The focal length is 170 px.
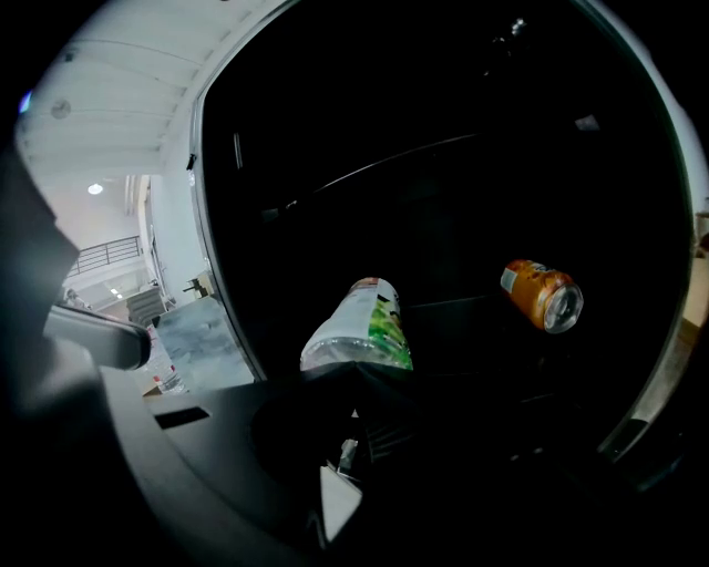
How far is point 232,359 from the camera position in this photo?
1066 mm

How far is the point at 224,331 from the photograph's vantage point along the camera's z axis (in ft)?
3.521

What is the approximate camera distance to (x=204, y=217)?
111 mm

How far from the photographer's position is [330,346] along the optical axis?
10.9cm

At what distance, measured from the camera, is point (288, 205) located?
0.184 meters

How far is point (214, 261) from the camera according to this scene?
11.6 cm

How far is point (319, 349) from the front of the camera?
111 millimetres
